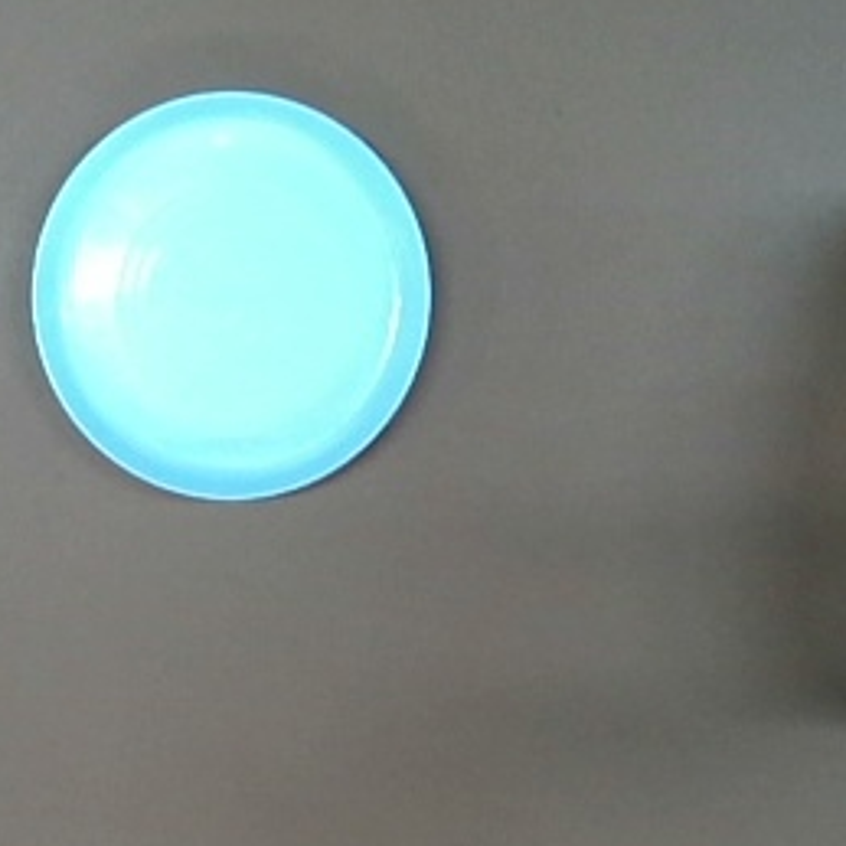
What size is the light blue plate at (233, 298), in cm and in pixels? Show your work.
True span ≈ 18.5 cm
Opposite edges: (231, 93), (231, 498)
Apparent span = 498 - 93 = 405 px
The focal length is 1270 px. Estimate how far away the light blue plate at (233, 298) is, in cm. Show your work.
Distance = focal length * true span / apparent span = 1270 * 18.5 / 405 = 58.0 cm
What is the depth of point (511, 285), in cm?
60.2
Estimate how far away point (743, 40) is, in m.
0.58
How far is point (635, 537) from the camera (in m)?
0.62
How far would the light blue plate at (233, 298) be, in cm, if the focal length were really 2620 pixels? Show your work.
Distance = focal length * true span / apparent span = 2620 * 18.5 / 405 = 119.7 cm
